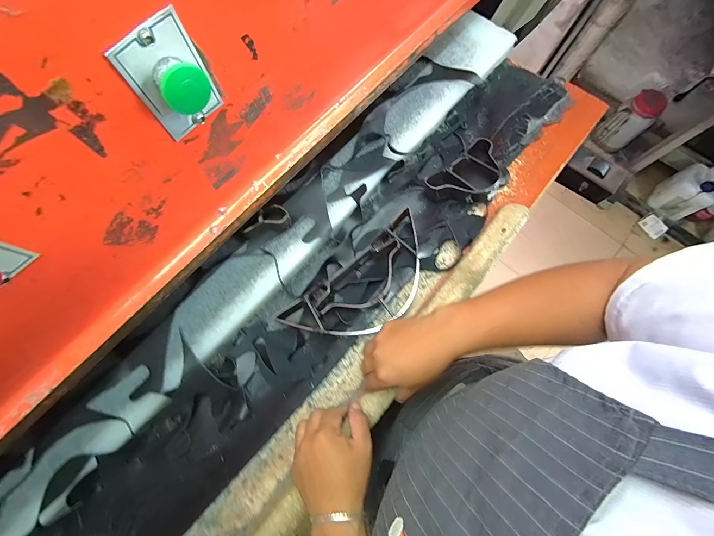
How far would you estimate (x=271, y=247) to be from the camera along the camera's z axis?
47.4 cm

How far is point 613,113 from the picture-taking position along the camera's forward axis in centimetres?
167.1

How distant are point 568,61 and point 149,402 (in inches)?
85.60

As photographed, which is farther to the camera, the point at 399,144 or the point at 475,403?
the point at 399,144

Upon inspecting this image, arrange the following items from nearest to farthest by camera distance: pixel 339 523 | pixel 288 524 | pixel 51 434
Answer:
pixel 339 523 → pixel 288 524 → pixel 51 434

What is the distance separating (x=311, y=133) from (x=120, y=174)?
0.25m

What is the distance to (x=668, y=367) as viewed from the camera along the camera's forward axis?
18.2 cm

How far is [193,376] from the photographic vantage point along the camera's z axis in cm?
42.5

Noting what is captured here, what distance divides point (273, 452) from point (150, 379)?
19.6 cm

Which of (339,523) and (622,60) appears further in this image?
(622,60)

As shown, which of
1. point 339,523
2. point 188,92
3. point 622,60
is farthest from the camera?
point 622,60

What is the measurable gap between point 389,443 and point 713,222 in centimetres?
210.2

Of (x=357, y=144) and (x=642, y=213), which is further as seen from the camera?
(x=642, y=213)

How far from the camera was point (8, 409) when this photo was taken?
347 mm

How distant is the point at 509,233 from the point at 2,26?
1.714 ft

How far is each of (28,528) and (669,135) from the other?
259.0cm

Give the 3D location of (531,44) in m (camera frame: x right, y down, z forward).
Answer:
(0.882, -1.126, 1.545)

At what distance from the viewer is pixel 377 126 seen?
0.50 metres

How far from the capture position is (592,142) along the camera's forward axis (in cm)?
178.3

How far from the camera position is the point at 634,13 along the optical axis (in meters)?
1.40

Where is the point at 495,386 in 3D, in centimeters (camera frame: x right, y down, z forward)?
(11.6, 9.8, 25.5)

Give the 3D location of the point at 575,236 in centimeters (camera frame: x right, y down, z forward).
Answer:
(115.4, -16.5, 161.5)

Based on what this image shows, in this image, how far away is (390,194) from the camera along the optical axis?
1.747ft
